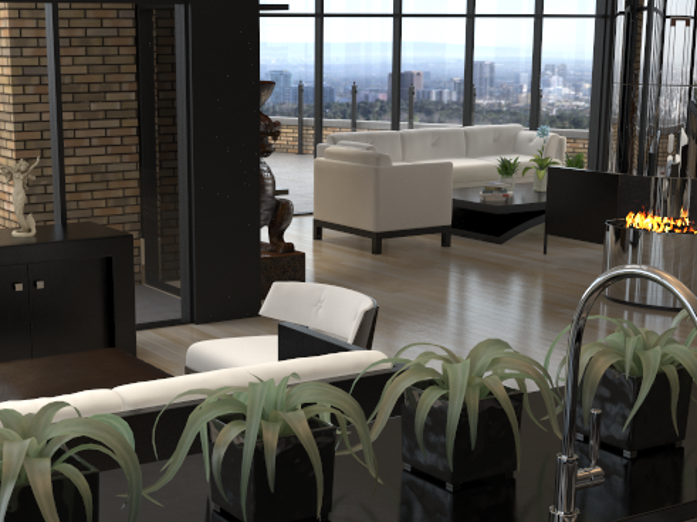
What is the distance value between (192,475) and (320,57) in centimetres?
1116

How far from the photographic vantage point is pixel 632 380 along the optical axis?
7.32 feet

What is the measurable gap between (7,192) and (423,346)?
2.63 meters

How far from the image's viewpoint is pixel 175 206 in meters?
7.94

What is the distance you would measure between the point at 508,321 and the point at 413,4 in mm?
6228

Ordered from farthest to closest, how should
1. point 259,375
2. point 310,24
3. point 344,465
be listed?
point 310,24
point 259,375
point 344,465

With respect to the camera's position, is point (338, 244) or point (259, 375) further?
point (338, 244)

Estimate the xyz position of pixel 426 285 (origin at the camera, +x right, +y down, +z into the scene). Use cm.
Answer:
(58, 19, 940)

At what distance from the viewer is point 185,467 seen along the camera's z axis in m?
2.15

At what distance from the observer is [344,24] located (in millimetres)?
13168

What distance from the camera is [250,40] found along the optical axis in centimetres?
796

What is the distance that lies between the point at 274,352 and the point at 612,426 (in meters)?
3.29

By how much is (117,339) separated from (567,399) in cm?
534

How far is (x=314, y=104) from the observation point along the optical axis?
13.1 m

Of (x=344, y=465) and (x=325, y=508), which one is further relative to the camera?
(x=344, y=465)

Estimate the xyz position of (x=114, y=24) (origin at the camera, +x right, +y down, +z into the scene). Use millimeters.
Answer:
(-1409, -1416, 7537)

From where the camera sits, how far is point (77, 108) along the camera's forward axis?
748 centimetres

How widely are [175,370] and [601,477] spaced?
514cm

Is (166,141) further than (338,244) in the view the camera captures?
No

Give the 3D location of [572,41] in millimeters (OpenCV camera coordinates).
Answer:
(2580, -2526, 14961)

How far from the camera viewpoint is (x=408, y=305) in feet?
28.5

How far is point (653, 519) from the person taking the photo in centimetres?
199

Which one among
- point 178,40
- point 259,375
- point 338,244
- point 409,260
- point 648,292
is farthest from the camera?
point 338,244
